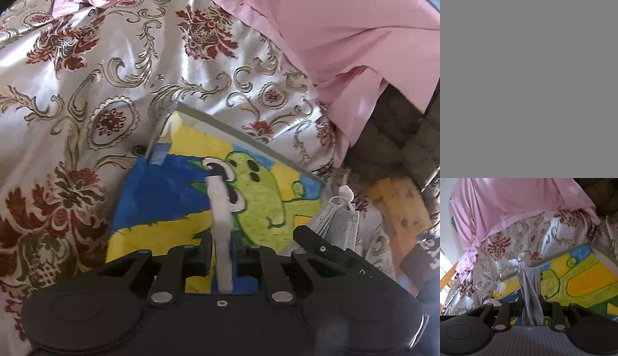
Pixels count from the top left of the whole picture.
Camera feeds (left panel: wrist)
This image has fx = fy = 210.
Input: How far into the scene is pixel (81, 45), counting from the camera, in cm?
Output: 20.1 cm
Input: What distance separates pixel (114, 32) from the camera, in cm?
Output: 22.3 cm
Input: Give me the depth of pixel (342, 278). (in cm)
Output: 6.5 cm
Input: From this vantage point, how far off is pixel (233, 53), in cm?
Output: 35.6 cm
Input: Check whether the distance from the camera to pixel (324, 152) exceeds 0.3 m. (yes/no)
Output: yes
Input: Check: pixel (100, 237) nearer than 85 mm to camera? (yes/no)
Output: no
